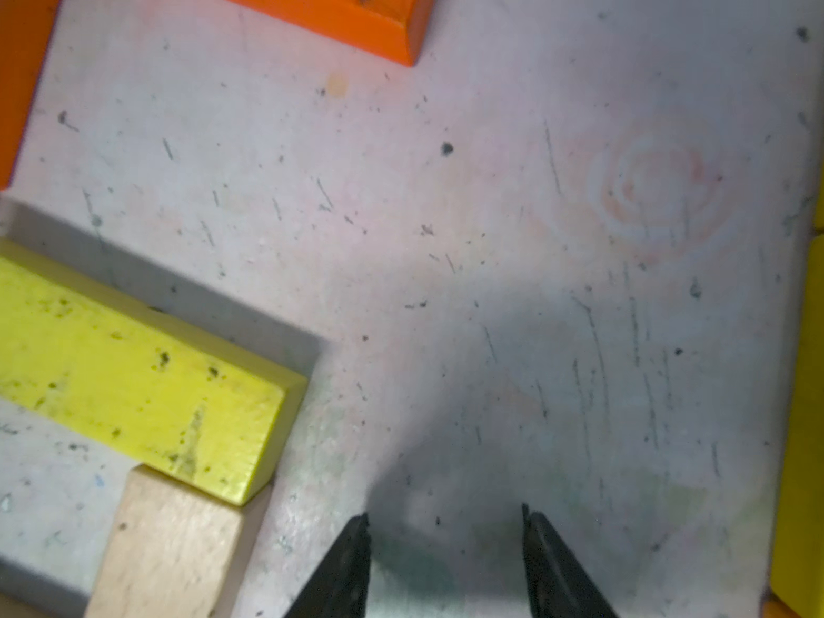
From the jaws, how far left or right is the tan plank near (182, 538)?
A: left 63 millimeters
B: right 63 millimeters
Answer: A
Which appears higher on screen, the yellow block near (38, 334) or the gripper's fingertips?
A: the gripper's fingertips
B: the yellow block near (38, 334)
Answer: B
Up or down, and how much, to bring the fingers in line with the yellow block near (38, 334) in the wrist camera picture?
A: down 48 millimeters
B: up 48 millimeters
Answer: B
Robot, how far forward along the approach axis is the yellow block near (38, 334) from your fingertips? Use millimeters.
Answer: 12 millimeters
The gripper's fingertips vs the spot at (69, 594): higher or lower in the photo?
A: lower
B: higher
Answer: B
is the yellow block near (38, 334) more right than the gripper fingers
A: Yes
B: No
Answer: B
